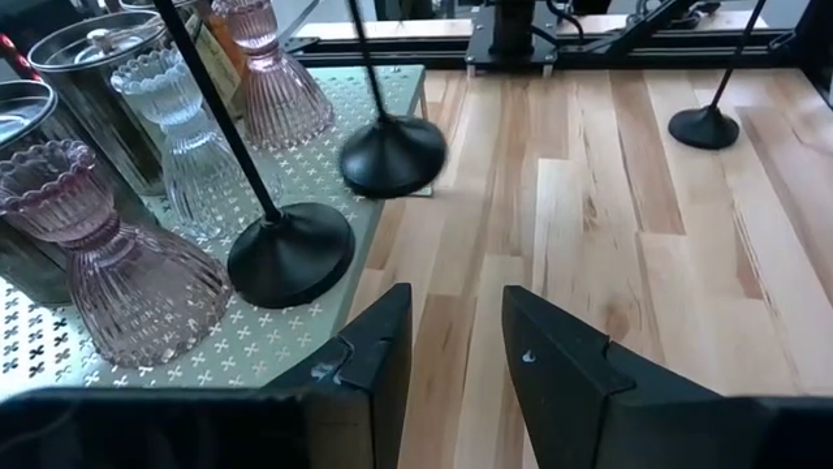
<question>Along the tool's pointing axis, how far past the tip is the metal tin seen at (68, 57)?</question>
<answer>0.154 meters</answer>
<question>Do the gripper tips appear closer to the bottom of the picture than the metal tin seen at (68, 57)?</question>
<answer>Yes</answer>
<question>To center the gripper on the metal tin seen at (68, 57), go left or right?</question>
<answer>Left</answer>
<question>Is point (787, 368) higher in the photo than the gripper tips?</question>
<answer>No</answer>
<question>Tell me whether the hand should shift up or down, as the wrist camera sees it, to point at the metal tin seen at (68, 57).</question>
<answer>Up</answer>
